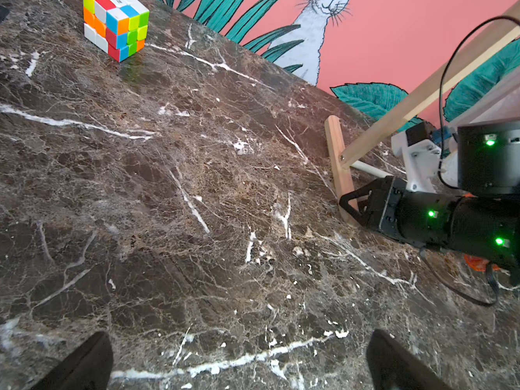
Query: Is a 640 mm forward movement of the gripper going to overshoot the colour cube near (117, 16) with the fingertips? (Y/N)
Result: Y.
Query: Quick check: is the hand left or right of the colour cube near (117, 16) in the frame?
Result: Right.
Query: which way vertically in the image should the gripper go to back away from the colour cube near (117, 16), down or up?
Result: Down.
